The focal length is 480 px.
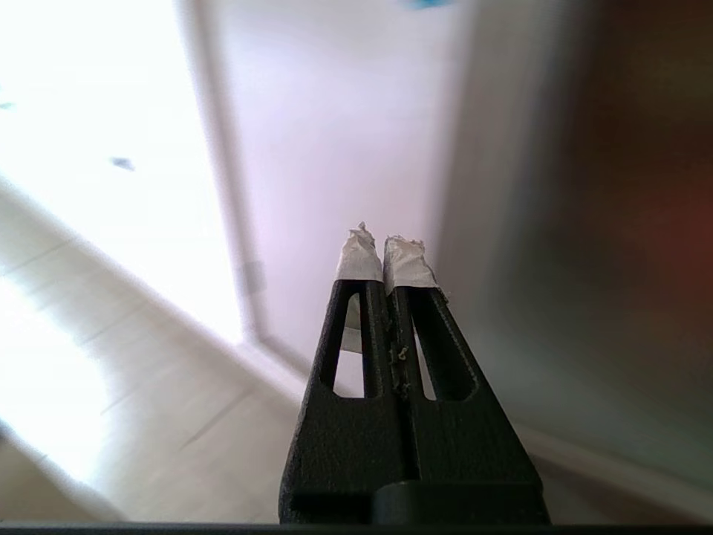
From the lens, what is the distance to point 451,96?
657 mm

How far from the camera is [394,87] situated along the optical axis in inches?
27.77

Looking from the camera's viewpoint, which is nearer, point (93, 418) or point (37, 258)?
point (93, 418)

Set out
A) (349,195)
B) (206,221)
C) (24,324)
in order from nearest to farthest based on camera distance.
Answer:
(349,195), (206,221), (24,324)

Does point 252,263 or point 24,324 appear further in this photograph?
point 24,324

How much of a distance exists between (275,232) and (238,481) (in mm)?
736

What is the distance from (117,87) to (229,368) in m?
0.927

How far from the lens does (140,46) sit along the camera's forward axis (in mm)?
1016

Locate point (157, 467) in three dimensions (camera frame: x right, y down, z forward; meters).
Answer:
(-0.582, 0.583, 1.372)

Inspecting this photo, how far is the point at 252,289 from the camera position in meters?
1.341

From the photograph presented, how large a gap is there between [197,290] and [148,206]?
310 millimetres

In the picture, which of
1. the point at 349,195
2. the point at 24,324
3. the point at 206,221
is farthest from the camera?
the point at 24,324

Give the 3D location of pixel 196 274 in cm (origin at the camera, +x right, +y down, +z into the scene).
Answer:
(-50.3, 2.2, 149.0)

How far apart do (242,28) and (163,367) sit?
1.194 metres

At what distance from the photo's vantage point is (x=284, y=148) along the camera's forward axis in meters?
0.940

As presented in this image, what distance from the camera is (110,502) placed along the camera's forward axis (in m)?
1.291

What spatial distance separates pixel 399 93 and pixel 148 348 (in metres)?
1.383

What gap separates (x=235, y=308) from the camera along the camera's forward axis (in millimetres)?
1443

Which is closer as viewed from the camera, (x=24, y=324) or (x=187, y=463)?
(x=187, y=463)

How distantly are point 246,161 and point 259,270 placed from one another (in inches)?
13.28

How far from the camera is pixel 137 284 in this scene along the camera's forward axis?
1.922m

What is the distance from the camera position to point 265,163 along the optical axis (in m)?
1.008

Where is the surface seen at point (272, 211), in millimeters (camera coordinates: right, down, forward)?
(-191, -127, 1086)
